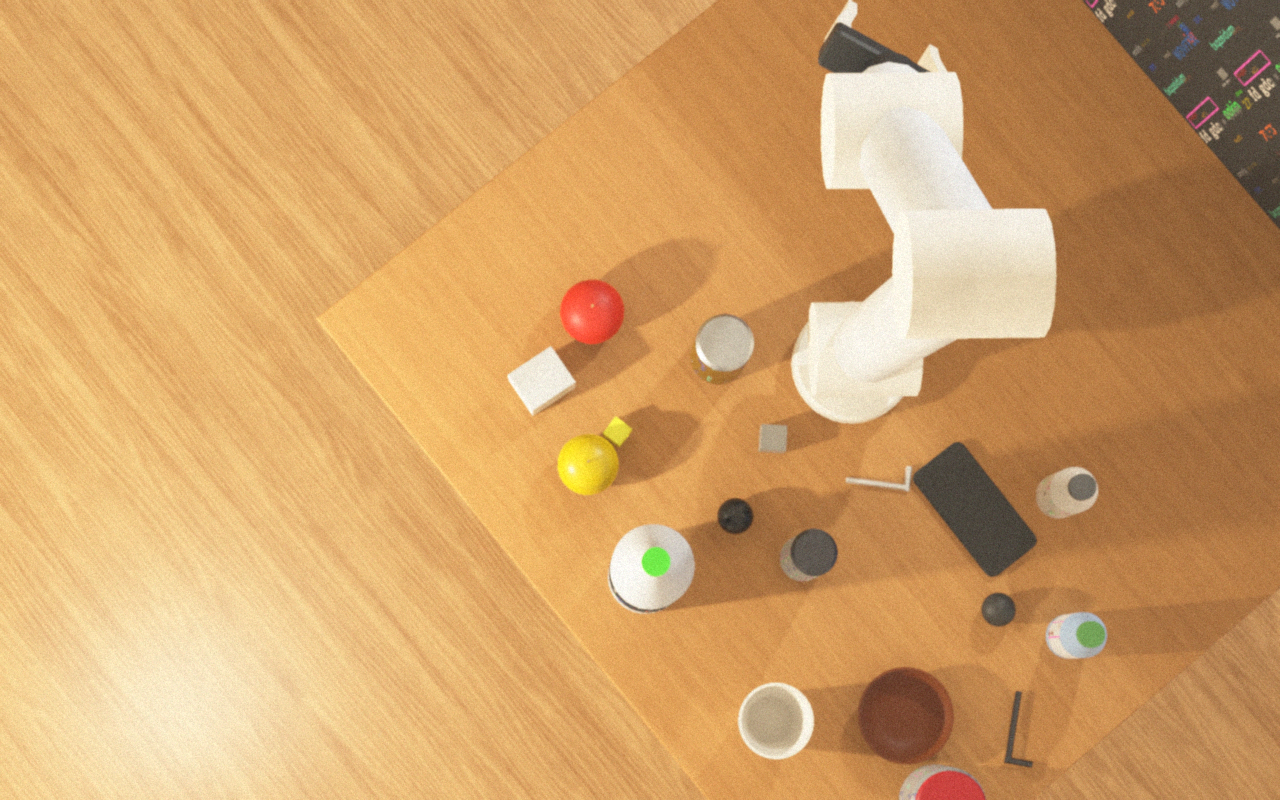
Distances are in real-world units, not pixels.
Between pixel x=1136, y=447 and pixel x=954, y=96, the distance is 0.76 m.
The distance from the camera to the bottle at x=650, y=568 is 2.28 m.
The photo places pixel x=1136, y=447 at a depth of 2.62 m.
